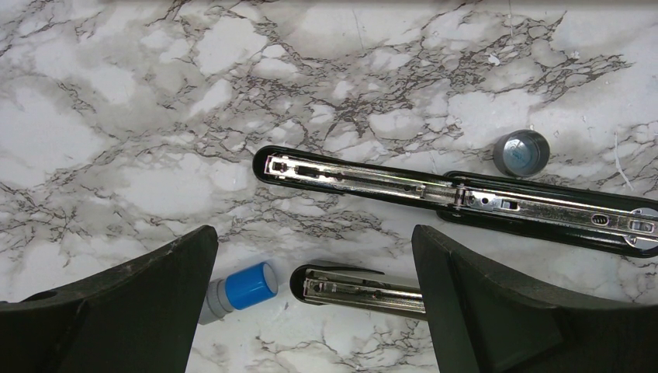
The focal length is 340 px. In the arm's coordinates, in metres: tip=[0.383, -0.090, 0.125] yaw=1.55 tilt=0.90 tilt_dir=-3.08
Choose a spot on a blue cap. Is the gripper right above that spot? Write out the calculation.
Blue cap: pixel (252, 285)
Going straight down, the gripper lands at: (336, 218)
Offset right in the image ≈ -0.059 m
Offset up in the image ≈ -0.047 m
Image right, in the arm's axes = (cos(yaw), sin(yaw)) = (cos(1.55), sin(1.55)) = (0.021, 1.000)
Image up, in the arm's axes = (-sin(yaw), cos(yaw)) = (-1.000, 0.021)
Move = offset right × image right + offset up × image up = -0.059 × (0.021, 1.000) + (-0.047) × (-1.000, 0.021) = (0.046, -0.060) m
New position = tip + move = (0.383, -0.090) + (0.046, -0.060) = (0.429, -0.150) m
Length of the move = √(0.046² + (-0.060)²) = 0.076 m
Lined up (within 0.02 m)? 0.076 ≥ 0.02, so no
